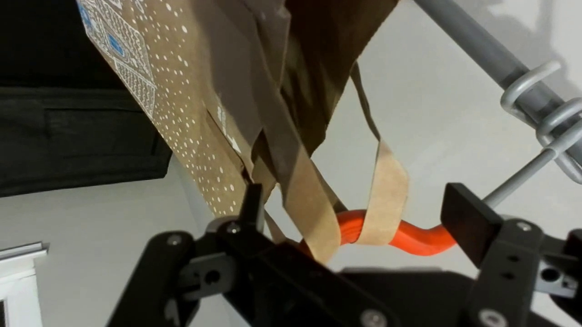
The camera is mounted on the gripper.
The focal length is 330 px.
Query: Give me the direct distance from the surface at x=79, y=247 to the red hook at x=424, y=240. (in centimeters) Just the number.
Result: 132.9
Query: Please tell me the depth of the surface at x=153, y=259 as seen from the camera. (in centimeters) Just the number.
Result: 9.8
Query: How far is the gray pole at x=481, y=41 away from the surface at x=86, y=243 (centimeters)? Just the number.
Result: 134.0
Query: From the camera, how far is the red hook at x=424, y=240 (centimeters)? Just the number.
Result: 19.4
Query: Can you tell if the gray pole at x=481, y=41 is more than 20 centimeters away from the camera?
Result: Yep.
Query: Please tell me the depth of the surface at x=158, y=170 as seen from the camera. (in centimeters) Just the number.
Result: 133.7
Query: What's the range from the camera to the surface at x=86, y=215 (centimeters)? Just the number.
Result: 124.2
